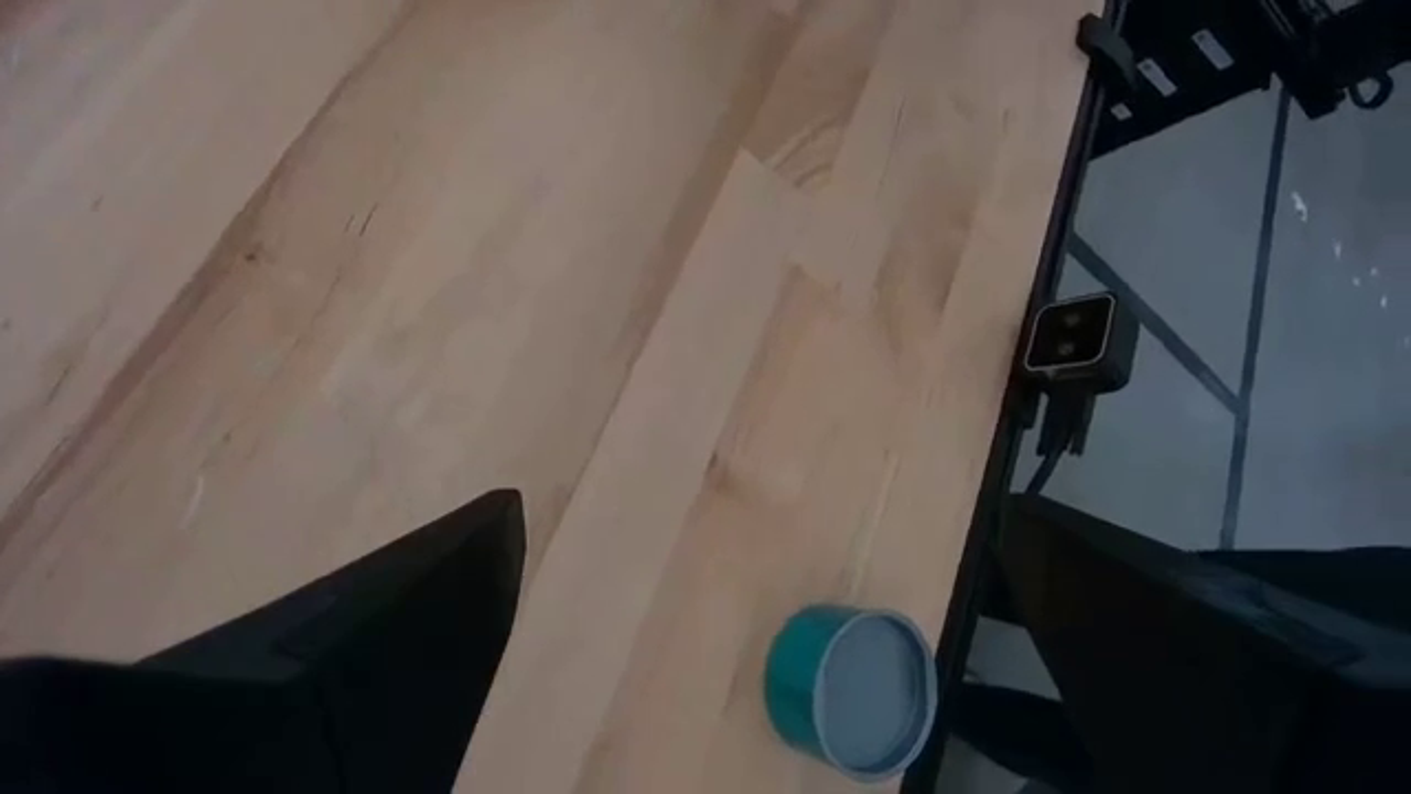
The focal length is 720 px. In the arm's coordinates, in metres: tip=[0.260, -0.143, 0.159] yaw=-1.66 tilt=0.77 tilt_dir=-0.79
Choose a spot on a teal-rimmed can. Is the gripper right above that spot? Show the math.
Teal-rimmed can: pixel (849, 673)
Where the gripper would land: (490, 544)
Error right in the picture ≈ 0.137 m
Error up in the picture ≈ -0.050 m
Picture right, in the arm's axes = (cos(yaw), sin(yaw)) = (cos(-1.66), sin(-1.66)) = (-0.089, -0.996)
Picture up, in the arm's axes = (-sin(yaw), cos(yaw)) = (0.996, -0.089)
Move = error right × picture right + error up × picture up = 0.137 × (-0.089, -0.996) + (-0.050) × (0.996, -0.089) = (-0.062, -0.132) m
New position = tip + move = (0.260, -0.143) + (-0.062, -0.132) = (0.198, -0.275) m
Distance to move = √((-0.062)² + (-0.132)²) = 0.146 m
Lined up (within 0.02 m)? 0.146 ≥ 0.02, so no
